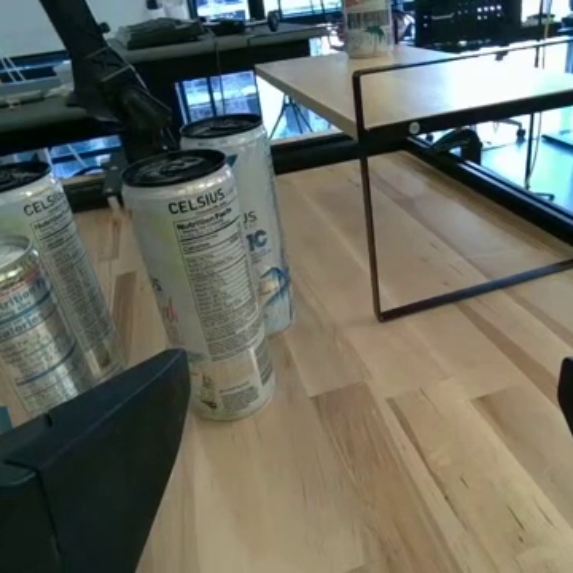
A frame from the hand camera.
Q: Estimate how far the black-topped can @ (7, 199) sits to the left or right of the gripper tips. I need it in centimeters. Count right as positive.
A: -18.1
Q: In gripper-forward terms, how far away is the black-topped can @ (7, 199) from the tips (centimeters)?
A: 16.6
